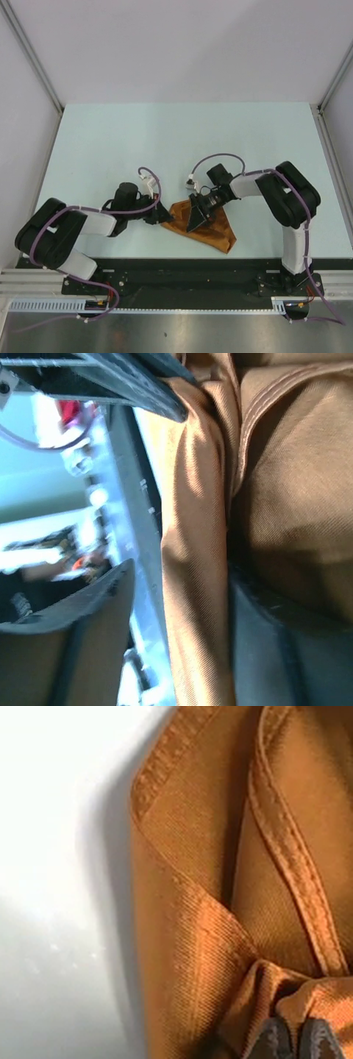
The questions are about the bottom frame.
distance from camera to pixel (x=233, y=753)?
Roughly 6.1 in from the viewpoint.
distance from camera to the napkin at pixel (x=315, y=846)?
Roughly 6.5 in from the viewpoint.
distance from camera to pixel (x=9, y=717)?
Roughly 5.3 in from the viewpoint.
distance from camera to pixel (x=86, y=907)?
Roughly 5.4 in from the viewpoint.
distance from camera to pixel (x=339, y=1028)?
Roughly 6.4 in from the viewpoint.
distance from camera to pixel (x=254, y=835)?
Roughly 6.0 in from the viewpoint.
